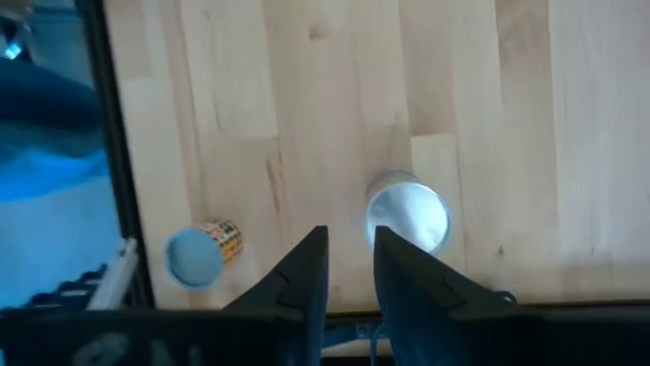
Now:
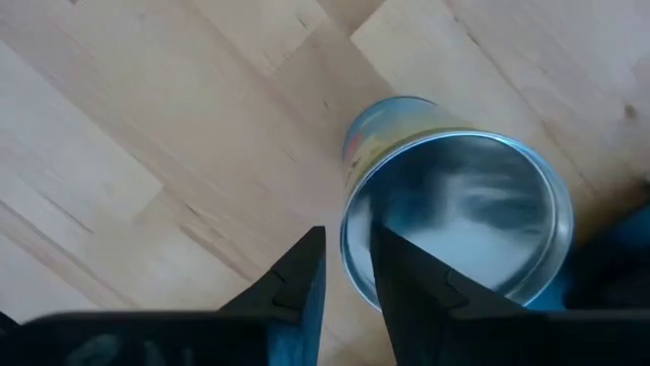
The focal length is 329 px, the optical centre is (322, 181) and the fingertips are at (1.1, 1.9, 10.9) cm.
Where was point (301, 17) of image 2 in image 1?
[397, 114]
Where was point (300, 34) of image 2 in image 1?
[391, 120]
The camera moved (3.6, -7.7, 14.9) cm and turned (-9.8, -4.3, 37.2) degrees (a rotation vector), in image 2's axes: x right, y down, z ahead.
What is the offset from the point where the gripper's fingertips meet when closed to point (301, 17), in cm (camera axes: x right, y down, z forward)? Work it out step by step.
Same point in image 1: (397, 114)
Lens distortion: small
Without the rotation = (397, 114) rotated by (9.8, 4.3, -37.2) degrees = (348, 12)
Parallax in x = 348 − 301 = 47 px
Pixels from centre = 348 − 322 = 26 px
Depth = (focal length × move right − pixels from centre × move ahead) ÷ parallax = (329 × 3.6 − 26 × 14.9) ÷ 47 = (1184.4 − 387.4) ÷ 47 = 797 ÷ 47 = 17.0 cm
Right of the camera = (x − centre x) × depth ÷ focal length = (301 − 322) × 17.0 ÷ 329 = -1.1 cm
Down from the camera = (y − centre y) × depth ÷ focal length = (17 − 181) × 17.0 ÷ 329 = -8.5 cm
Offset = (right, down, depth) − fingertips = (-1.1, -8.5, 17.0) − (1.1, 1.9, 10.9) = (-2.2, -10.4, 6.1) cm
Would the fingertips close on that exact spot? no
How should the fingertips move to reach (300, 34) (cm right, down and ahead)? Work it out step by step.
Same point in image 1: (391, 120)
Lens distortion: small
Without the rotation = (391, 120) rotated by (9.8, 4.3, -37.2) degrees = (347, 22)
Parallax in x = 347 − 300 = 47 px
Pixels from centre = 347 − 322 = 25 px
Depth = (focal length × move right − pixels from centre × move ahead) ÷ parallax = (329 × 3.6 − 25 × 14.9) ÷ 47 = (1184.4 − 372.5) ÷ 47 = 811.9 ÷ 47 = 17.3 cm
Right of the camera = (x − centre x) × depth ÷ focal length = (300 − 322) × 17.3 ÷ 329 = -1.2 cm
Down from the camera = (y − centre y) × depth ÷ focal length = (34 − 181) × 17.3 ÷ 329 = -7.7 cm
Offset = (right, down, depth) − fingertips = (-1.2, -7.7, 17.3) − (1.1, 1.9, 10.9) = (-2.3, -9.6, 6.4) cm
Would the fingertips close on that exact spot? no
